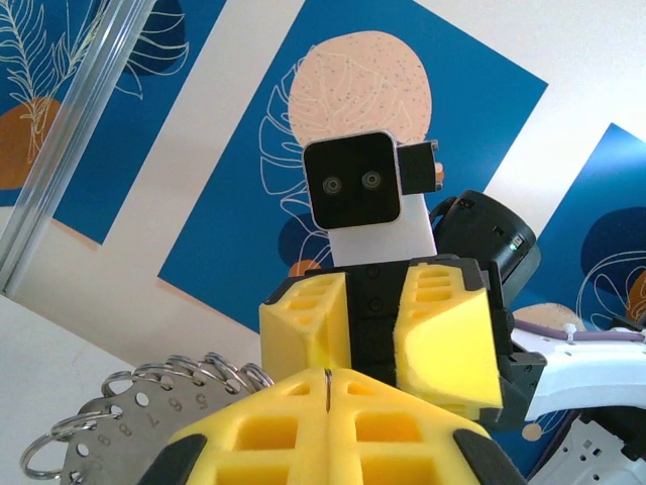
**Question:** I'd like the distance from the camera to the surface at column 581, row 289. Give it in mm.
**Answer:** 691 mm.

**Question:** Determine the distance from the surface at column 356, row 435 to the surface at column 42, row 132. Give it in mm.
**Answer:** 746 mm.

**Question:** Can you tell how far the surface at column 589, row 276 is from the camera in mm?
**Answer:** 688 mm.

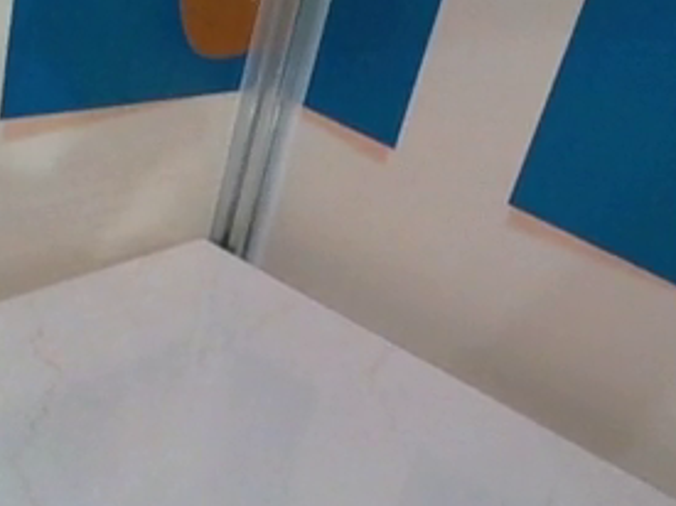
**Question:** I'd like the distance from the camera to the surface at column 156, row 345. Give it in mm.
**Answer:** 690 mm.

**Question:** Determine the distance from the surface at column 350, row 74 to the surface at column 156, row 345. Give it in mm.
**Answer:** 294 mm.

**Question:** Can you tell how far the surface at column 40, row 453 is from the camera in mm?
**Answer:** 557 mm.

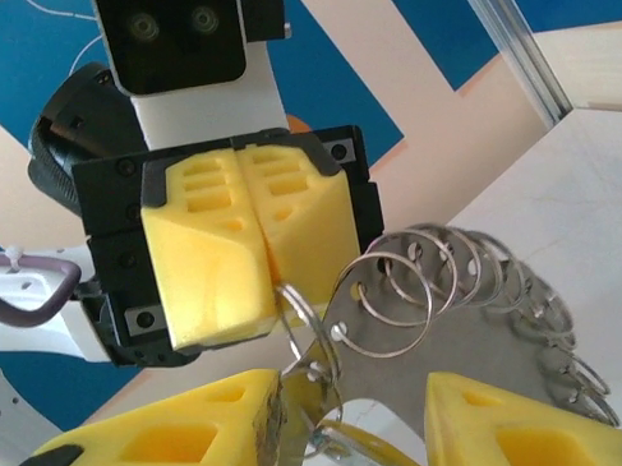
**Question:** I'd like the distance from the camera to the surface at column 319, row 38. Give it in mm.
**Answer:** 719 mm.

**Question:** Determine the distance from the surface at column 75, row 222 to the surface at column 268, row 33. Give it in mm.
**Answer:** 643 mm.

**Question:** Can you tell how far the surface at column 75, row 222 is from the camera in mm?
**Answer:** 726 mm.

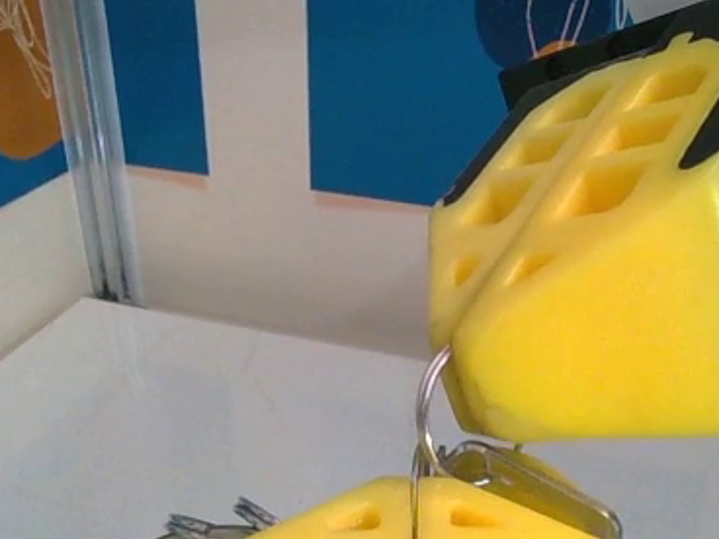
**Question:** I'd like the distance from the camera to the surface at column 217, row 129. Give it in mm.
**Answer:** 758 mm.

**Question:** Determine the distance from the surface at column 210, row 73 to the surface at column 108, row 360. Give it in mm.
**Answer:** 284 mm.

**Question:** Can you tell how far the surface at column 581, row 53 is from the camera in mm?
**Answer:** 150 mm.

